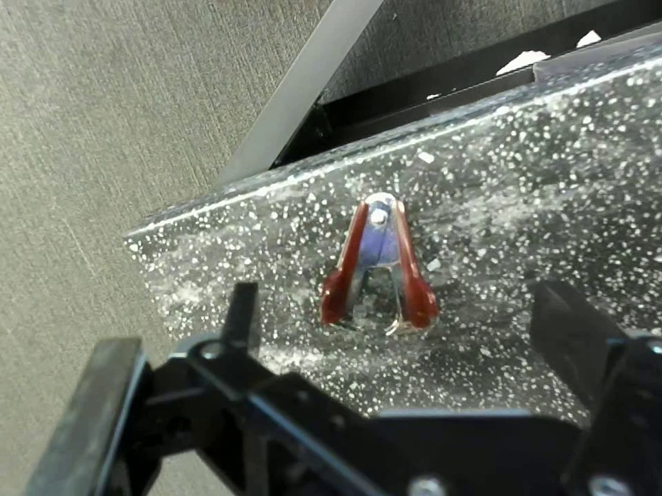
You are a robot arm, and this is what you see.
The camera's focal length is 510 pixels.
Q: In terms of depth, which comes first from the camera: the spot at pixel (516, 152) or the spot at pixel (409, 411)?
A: the spot at pixel (516, 152)
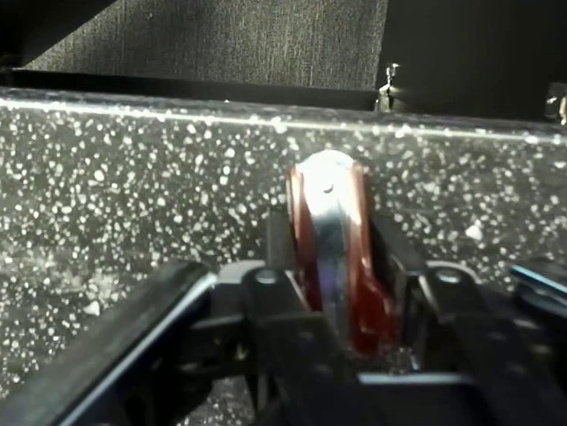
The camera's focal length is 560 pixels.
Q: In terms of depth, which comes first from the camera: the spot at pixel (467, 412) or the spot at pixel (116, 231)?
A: the spot at pixel (467, 412)
